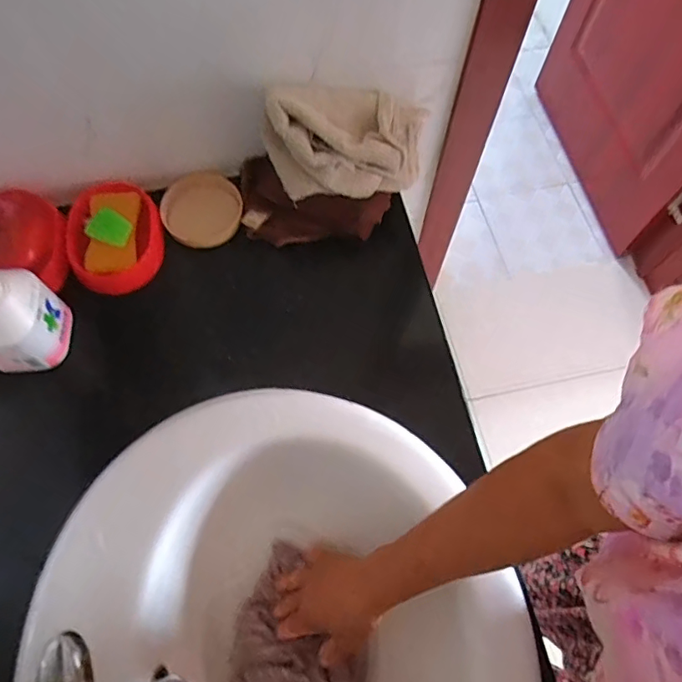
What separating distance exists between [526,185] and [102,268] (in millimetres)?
1483

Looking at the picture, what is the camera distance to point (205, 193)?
0.65m

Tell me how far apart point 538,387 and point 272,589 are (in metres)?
1.03

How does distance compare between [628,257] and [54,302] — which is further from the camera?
[628,257]

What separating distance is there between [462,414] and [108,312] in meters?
0.42

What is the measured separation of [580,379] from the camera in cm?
139.6

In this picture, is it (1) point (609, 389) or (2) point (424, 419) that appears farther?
(1) point (609, 389)

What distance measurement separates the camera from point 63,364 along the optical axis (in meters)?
0.58

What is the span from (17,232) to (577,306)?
1.47m

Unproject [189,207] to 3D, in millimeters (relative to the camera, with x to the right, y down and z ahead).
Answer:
(-187, -164, 640)

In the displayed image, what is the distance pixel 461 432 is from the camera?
0.55 metres

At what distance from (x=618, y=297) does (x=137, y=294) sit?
143.4cm

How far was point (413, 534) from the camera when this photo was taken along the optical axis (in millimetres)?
447

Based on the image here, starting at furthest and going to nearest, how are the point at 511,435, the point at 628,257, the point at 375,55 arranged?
the point at 628,257 > the point at 511,435 > the point at 375,55

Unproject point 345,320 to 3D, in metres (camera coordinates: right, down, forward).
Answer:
(0.005, -0.024, 0.619)

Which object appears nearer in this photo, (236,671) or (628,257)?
(236,671)

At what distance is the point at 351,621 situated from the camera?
0.47 m

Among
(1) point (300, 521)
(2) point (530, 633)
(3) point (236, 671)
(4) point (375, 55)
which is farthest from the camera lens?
(4) point (375, 55)

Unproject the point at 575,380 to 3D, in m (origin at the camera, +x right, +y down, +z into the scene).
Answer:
(0.630, 0.107, 1.399)

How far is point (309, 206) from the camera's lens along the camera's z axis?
2.040 ft

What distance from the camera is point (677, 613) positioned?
0.836ft

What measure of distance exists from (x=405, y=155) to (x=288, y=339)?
0.24m

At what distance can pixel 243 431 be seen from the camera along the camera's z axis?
53.9 centimetres
